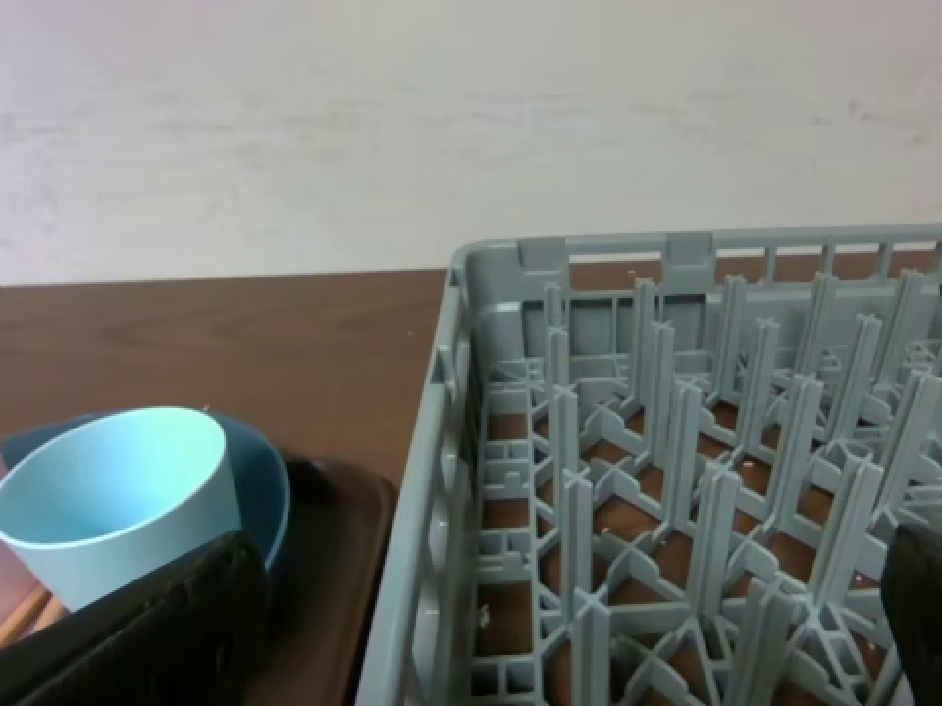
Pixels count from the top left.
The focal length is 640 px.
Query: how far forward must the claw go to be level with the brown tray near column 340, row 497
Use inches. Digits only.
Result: 8.2
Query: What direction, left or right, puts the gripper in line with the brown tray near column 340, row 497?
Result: left
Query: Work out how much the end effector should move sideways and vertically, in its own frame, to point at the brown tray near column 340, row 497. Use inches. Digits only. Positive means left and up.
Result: +4.7, -5.7
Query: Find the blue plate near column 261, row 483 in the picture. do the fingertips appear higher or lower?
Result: Lower.
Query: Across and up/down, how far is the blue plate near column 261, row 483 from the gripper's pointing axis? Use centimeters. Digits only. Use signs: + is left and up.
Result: +14.2, -11.1
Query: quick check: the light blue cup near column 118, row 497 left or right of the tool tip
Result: left
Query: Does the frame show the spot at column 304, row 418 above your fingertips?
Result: Yes.
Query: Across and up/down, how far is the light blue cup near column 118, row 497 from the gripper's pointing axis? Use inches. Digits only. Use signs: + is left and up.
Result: +7.4, -3.8
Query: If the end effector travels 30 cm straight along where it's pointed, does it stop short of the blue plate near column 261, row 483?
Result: No.
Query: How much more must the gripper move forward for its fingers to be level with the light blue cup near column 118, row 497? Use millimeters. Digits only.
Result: 145
